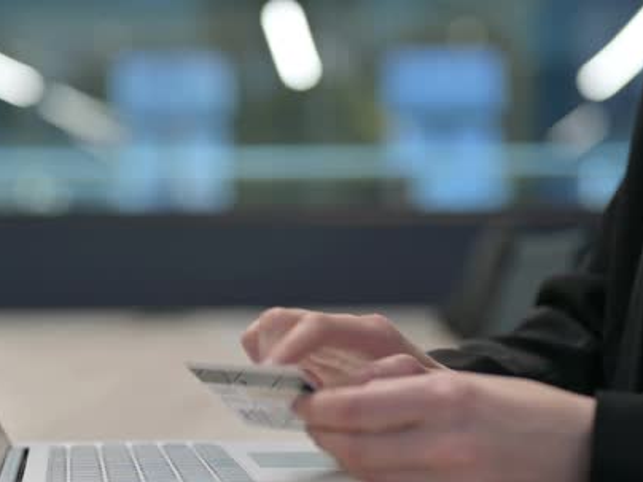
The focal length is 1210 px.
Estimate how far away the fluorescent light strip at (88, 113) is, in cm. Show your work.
Edge pixels: (42, 95), (125, 138)
True span ≈ 32.9 cm
Span in pixels = √((125 - 42)² + (138 - 95)²) = 93 px
Distance from the camera = focal length · true span / span in pixels = 1210 · 32.9 / 93 = 428.1 cm
